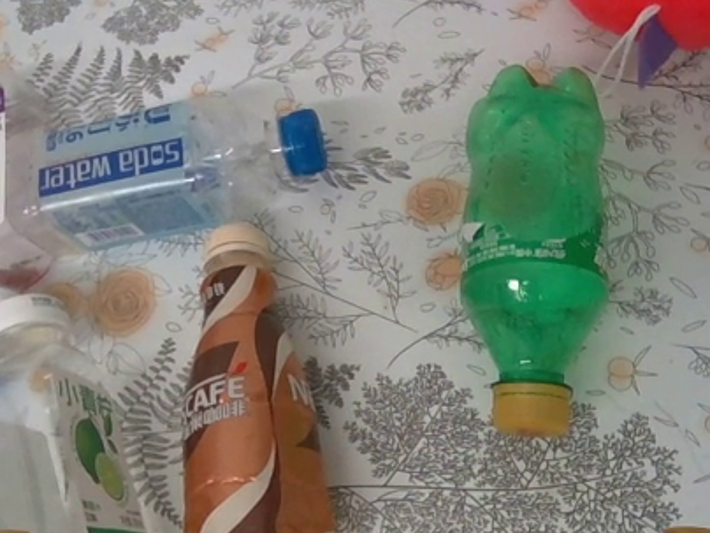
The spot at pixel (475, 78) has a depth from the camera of 38.4 cm.
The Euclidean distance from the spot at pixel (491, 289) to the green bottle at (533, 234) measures 2.7 cm.
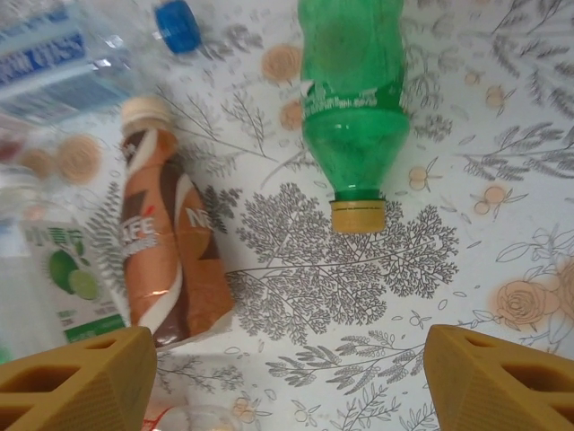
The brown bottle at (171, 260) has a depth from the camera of 19.6 cm.
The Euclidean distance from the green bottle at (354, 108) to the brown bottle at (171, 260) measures 12.7 cm.
